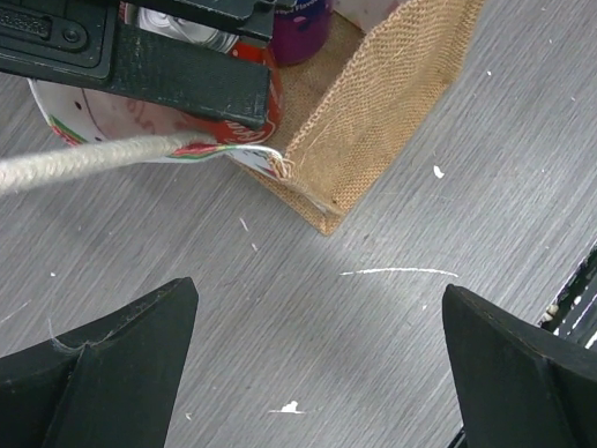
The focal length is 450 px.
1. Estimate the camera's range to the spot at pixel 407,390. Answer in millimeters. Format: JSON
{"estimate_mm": 295}
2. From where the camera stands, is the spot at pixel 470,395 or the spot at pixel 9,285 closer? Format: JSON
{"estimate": "spot at pixel 470,395"}
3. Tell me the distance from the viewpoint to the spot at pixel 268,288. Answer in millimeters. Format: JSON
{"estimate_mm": 308}
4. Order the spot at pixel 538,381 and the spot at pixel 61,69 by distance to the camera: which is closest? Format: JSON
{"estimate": "spot at pixel 538,381"}
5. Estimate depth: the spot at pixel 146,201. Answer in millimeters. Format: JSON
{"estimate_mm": 320}
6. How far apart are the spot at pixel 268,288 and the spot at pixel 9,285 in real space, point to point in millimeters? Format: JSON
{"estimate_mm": 181}
